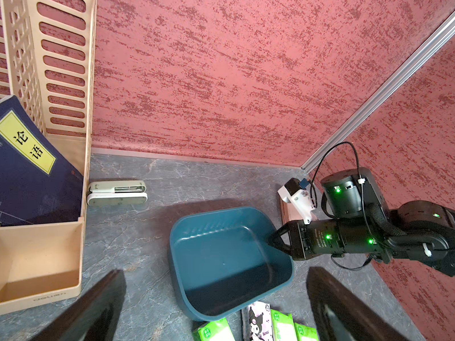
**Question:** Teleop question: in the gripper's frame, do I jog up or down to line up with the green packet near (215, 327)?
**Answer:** down

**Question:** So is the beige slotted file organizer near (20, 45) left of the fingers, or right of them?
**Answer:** left

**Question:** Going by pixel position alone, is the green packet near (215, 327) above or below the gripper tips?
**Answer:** Below

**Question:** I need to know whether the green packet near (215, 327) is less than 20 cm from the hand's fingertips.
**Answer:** No

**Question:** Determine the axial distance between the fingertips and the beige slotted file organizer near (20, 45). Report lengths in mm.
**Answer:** 237

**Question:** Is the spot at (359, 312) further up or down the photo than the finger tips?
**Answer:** Down

